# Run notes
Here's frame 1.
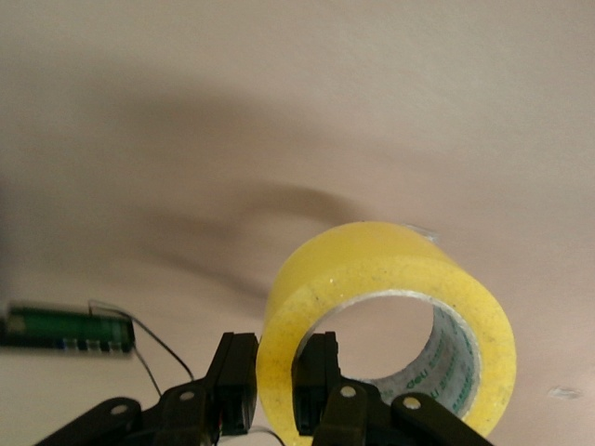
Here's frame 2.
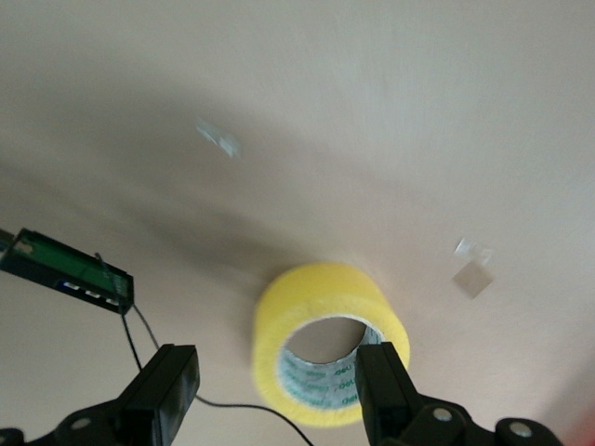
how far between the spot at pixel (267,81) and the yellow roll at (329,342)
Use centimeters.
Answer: 20.8 cm.
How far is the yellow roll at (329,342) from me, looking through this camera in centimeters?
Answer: 30.2 cm.
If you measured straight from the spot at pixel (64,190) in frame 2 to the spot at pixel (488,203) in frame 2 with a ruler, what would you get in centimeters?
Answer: 30.3 cm.
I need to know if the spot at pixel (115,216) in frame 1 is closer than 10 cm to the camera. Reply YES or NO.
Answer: NO.
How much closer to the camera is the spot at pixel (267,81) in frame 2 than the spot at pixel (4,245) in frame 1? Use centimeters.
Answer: 4.0 cm.
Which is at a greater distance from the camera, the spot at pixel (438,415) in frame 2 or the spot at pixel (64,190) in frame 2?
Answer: The spot at pixel (64,190) in frame 2.
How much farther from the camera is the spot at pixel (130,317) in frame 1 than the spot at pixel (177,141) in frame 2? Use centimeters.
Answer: 6.1 cm.
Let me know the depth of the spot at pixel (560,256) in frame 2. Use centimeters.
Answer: 29.6 cm.
